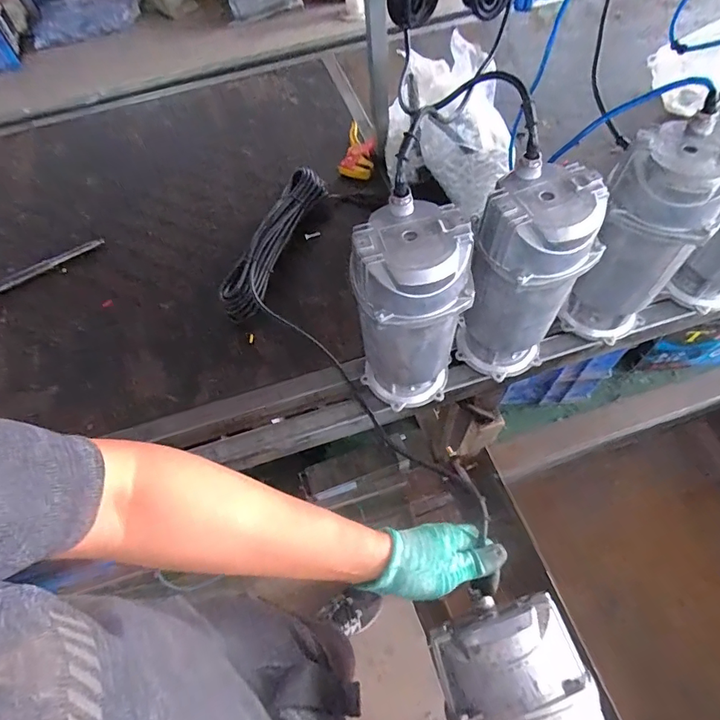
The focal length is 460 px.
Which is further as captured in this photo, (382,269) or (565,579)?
(565,579)

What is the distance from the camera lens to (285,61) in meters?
1.227

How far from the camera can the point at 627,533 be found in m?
0.710

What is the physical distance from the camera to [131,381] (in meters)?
0.792

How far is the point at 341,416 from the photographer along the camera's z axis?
0.695 m

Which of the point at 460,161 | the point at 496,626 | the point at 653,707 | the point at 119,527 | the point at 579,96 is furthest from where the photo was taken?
the point at 579,96

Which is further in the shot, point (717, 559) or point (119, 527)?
point (717, 559)

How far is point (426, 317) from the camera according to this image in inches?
19.47

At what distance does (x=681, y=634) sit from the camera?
63.9 cm

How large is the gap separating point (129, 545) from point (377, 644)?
109.7 centimetres

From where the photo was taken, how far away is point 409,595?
0.421 m

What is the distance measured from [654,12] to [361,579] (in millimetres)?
1630

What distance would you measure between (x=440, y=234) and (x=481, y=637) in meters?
0.375

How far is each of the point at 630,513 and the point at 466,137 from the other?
0.687 m

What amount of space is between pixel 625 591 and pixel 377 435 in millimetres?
821

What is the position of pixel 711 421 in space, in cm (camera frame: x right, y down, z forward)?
(55.1, 9.7, 71.8)

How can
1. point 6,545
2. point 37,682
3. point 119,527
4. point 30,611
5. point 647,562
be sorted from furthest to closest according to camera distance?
point 647,562 > point 119,527 > point 6,545 > point 30,611 > point 37,682

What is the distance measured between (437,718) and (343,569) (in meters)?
1.029

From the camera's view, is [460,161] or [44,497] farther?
[460,161]

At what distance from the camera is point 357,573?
1.383 feet

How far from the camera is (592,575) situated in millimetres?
704

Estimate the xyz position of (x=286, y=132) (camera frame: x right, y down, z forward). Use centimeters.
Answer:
(-18.1, -56.2, 113.0)

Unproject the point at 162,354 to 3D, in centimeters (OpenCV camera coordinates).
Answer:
(-34.2, -0.9, 79.3)
